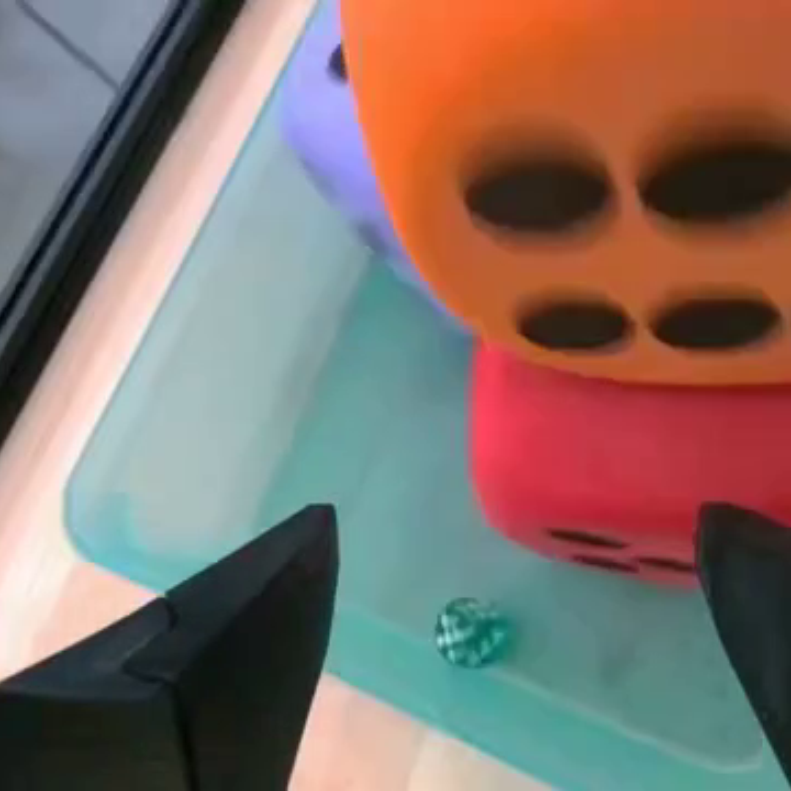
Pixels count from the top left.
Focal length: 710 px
(1) If the orange die located at column 710, row 176 and the red die located at column 699, row 449 were towed in a line straight toward the camera, would the orange die located at column 710, row 176 be in front?
a. yes
b. no
Solution: a
(2) If you spun the picture half a turn, which of the red die located at column 699, row 449 or the orange die located at column 710, row 176 would sit lower in the frame?
a. the red die
b. the orange die
Solution: b
(3) In a depth map from this camera where larger values mean farther, would the orange die located at column 710, row 176 have a smaller value than the red die located at column 699, row 449?
a. no
b. yes
Solution: b
(4) Which side of the image centre has room free of the red die located at column 699, row 449, right or left?
a. right
b. left
Solution: b
